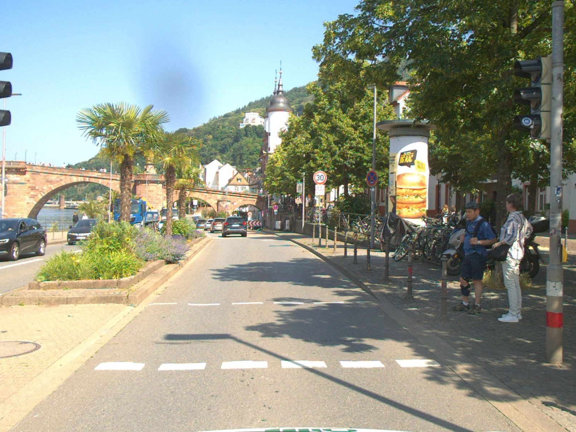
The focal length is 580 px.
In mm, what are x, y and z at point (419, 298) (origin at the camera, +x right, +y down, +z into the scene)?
(2270, 1361, 10105)

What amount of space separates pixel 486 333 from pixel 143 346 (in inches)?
166

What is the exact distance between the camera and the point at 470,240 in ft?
29.2

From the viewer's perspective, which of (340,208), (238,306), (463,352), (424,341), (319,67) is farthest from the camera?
(340,208)

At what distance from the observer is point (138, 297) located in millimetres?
9877

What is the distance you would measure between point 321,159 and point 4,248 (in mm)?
17598

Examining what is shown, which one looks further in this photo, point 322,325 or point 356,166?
point 356,166

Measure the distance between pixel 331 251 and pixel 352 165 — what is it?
12.9m

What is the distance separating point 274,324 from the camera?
7987 mm

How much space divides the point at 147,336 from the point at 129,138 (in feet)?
28.1

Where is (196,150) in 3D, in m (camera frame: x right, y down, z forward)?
(-3.76, -2.55, 23.65)

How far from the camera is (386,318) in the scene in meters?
8.43

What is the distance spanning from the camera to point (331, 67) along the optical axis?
11560 millimetres

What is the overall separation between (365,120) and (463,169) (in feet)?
29.9

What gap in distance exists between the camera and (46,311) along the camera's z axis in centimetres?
910

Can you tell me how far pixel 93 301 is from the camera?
9.80 m

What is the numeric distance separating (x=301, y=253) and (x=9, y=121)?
54.5 ft

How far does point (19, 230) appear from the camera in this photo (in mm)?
21091

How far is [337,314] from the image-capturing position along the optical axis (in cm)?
881

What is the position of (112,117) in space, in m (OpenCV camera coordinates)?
(-4.47, -2.38, 14.75)

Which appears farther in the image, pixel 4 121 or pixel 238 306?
pixel 238 306

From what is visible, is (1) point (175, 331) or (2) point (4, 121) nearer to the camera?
(2) point (4, 121)

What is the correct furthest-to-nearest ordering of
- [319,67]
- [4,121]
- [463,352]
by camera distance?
[319,67], [463,352], [4,121]
